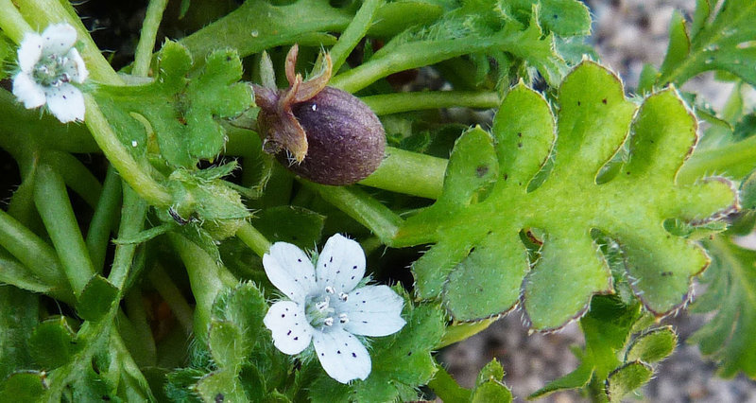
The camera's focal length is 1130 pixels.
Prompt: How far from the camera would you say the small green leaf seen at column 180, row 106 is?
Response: 0.100 m.

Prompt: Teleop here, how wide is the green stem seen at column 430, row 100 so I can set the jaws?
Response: 0.002 m.

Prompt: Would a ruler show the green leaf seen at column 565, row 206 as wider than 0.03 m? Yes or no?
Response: No.

